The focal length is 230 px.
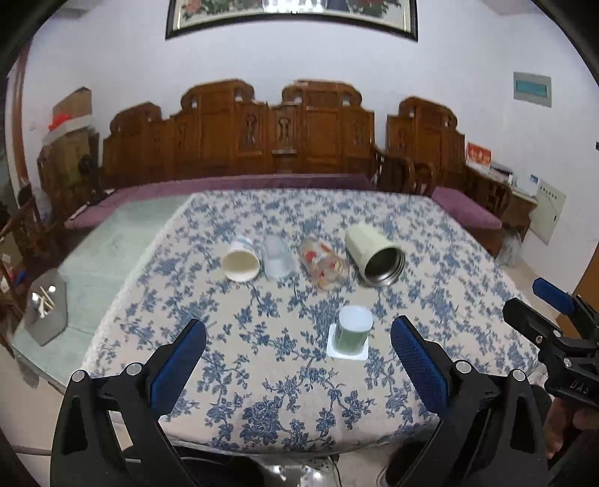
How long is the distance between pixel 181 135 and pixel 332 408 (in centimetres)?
167.5

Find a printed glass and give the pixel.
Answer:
(325, 264)

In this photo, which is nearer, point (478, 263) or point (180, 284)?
point (180, 284)

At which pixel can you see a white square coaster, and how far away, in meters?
(348, 356), 0.304 meters

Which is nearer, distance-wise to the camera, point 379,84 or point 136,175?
point 379,84

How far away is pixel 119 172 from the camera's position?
4.337 ft

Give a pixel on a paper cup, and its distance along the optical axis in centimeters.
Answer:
[242,262], 41.7 centimeters

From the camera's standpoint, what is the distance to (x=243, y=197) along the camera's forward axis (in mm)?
771

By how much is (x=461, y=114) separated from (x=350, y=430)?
6.723ft

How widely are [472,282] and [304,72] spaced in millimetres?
1487

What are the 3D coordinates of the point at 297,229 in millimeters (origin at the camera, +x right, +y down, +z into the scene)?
(-4, -64, 595)

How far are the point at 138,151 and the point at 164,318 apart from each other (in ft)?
5.276

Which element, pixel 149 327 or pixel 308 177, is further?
pixel 308 177

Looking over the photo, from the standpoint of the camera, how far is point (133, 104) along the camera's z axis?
1125mm

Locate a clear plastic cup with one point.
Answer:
(277, 257)

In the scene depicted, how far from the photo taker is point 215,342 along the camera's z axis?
313 mm

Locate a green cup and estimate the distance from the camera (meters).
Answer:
(354,327), 0.278 meters

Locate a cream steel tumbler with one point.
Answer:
[374,255]

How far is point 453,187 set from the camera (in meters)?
1.445

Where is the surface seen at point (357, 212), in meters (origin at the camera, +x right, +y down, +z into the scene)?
(0.181, -0.129, 0.691)

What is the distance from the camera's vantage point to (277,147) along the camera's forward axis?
4.428ft

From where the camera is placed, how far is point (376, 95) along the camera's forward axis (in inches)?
48.24

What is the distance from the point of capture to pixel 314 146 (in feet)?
4.446
